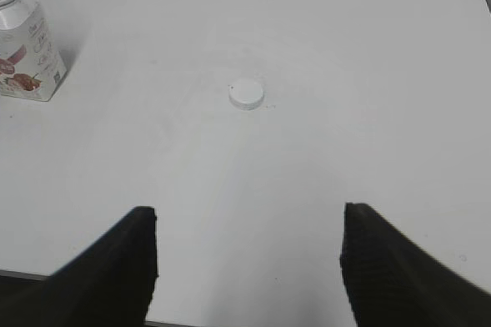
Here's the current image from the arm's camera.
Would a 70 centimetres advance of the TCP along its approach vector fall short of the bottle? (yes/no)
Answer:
No.
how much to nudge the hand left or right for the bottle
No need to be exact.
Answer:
Left 21 centimetres.
